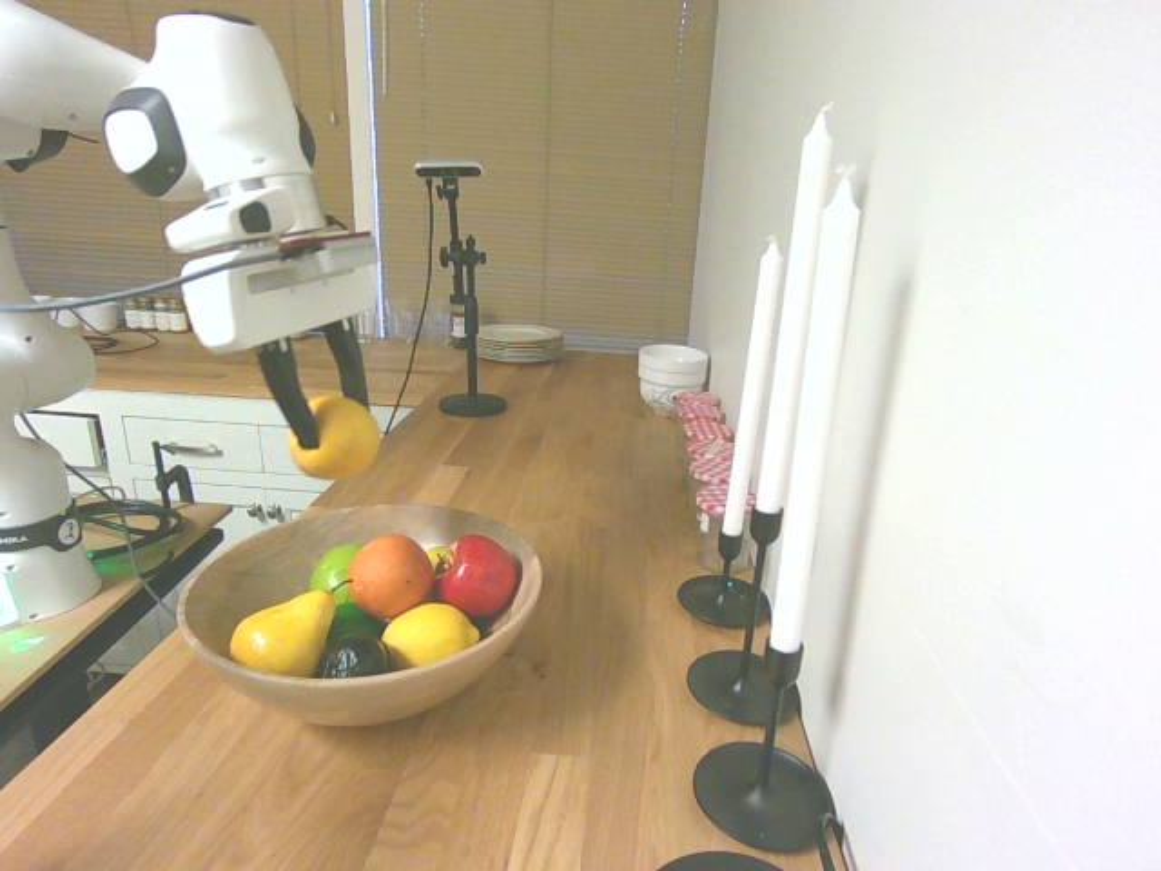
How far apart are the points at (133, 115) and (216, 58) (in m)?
0.090
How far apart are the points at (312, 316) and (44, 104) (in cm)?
36.1
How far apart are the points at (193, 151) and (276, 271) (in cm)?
11.0
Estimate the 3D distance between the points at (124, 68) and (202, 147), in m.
0.252
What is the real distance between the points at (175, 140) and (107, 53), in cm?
23.7
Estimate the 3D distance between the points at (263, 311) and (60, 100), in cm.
35.7
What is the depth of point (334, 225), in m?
0.680
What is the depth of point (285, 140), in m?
0.576
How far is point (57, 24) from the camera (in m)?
0.681
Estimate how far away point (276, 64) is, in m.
0.573
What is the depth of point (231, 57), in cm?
54.0
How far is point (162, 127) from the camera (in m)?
0.562
